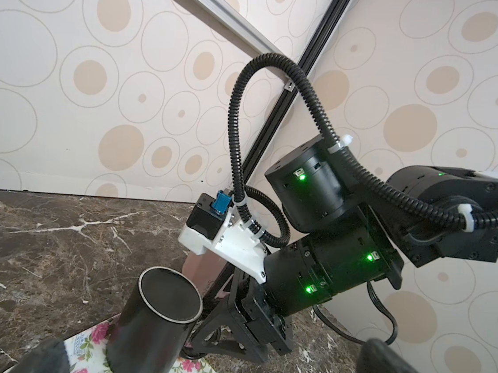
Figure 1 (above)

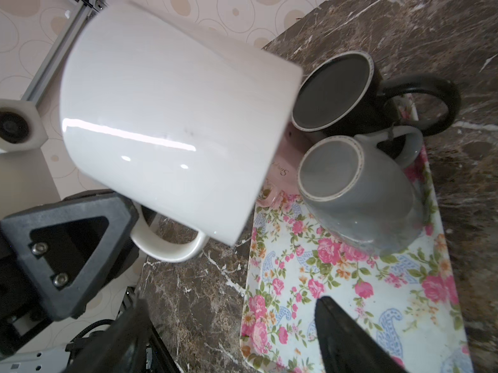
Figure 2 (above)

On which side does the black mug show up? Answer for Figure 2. right
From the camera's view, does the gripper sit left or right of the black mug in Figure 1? right
